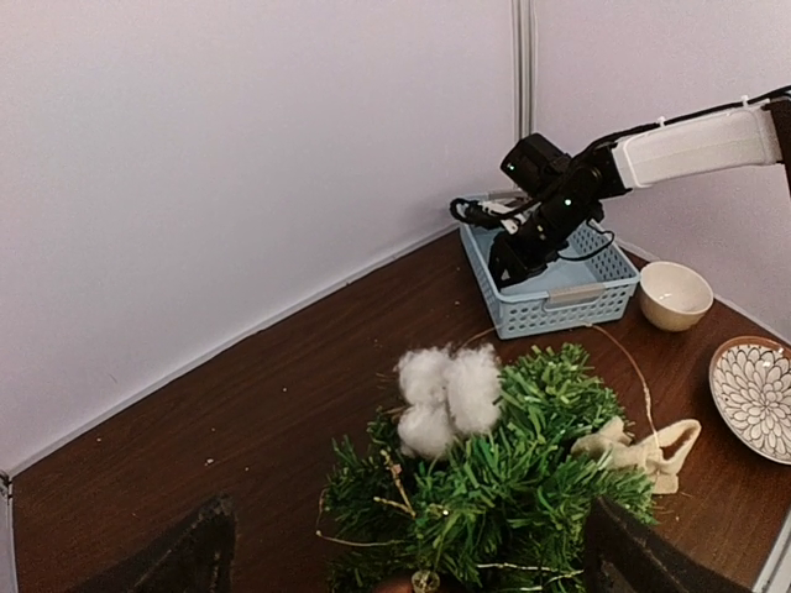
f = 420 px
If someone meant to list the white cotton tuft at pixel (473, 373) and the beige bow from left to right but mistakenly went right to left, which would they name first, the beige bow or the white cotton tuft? the beige bow
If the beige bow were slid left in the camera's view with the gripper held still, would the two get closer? yes
